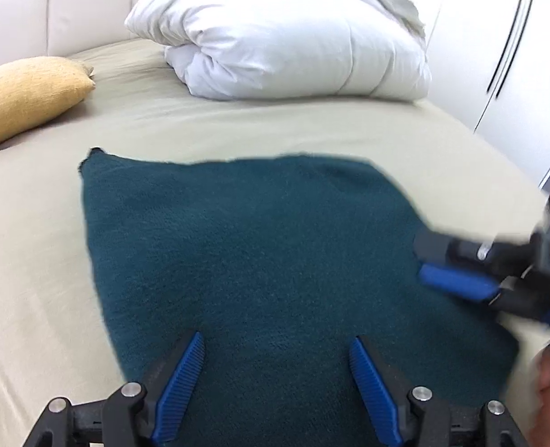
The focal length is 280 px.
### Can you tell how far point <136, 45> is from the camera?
0.860 meters

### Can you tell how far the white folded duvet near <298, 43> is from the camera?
0.325 meters

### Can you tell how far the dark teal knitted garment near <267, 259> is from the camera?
0.139 meters

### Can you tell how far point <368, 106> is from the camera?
0.484 meters

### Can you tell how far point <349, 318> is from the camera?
0.125 meters

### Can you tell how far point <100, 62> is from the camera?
0.639 meters

